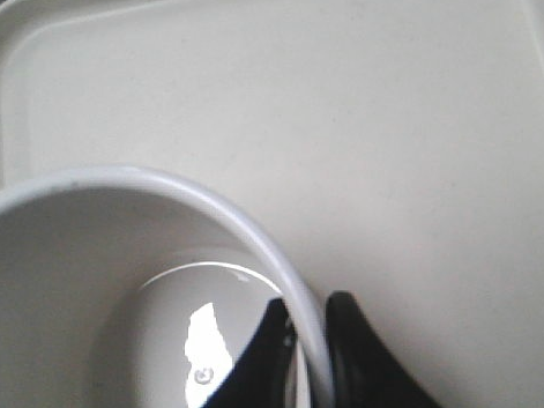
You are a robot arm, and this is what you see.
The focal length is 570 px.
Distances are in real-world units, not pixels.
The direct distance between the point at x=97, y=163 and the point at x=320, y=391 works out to 14.9 cm.
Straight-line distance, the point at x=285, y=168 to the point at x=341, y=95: 3.5 cm.
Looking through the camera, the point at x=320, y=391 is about 9.4 cm away.
